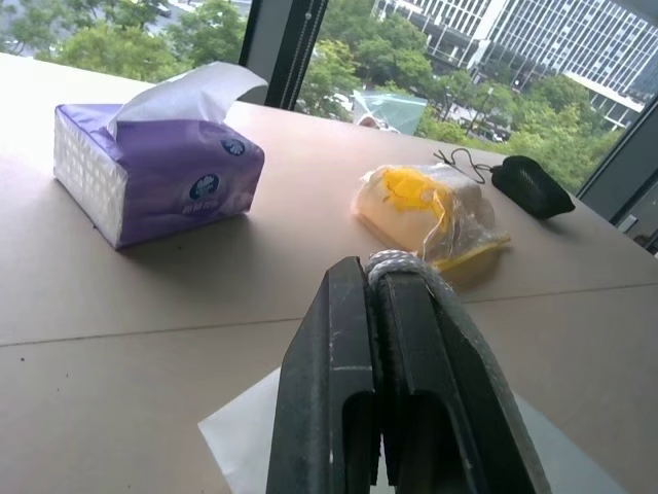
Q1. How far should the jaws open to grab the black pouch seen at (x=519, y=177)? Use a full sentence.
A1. The estimated width of the black pouch seen at (x=519, y=177) is 65mm.

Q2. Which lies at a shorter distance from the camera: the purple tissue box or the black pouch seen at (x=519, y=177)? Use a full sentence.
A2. Out of the purple tissue box and the black pouch seen at (x=519, y=177), closest to the camera is the purple tissue box.

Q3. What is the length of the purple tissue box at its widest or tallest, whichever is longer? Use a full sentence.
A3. The span of the purple tissue box along its longest direction is 145mm.

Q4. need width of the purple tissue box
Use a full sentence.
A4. The real-world width of the purple tissue box is close to 77mm.

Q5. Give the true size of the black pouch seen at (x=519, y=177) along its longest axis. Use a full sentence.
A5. The physical length of the black pouch seen at (x=519, y=177) comes to roughly 124mm.

